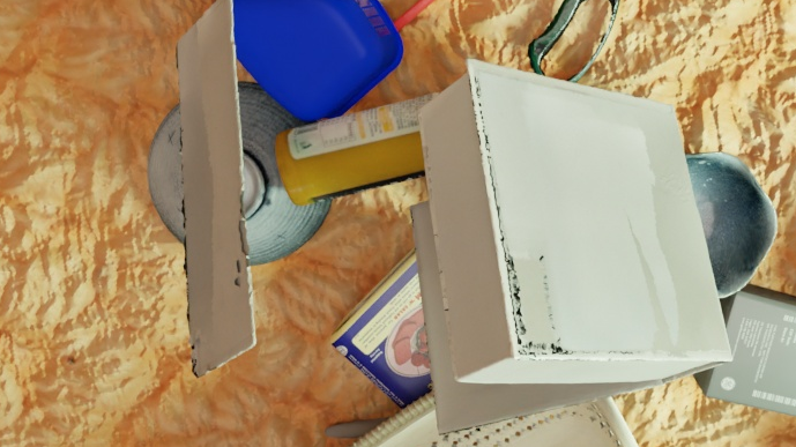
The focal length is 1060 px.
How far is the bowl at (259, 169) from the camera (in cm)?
75.0
